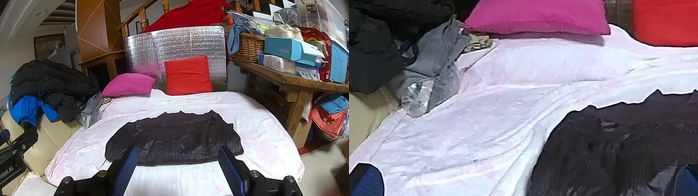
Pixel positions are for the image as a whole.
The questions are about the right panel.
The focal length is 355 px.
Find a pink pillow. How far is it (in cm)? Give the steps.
Position in the image: (540, 3)
Opposite edges: (477, 3), (604, 10)
Size in pixels = sqrt((604 - 477)^2 + (10 - 3)^2) = 127 px
Physical size: about 35.4 cm
Distance from the camera = focal length * physical size / size in pixels = 355 * 35.4 / 127 = 99.0 cm
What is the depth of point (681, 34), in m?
1.032
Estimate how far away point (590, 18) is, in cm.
91.8
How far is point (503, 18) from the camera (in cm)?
94.6
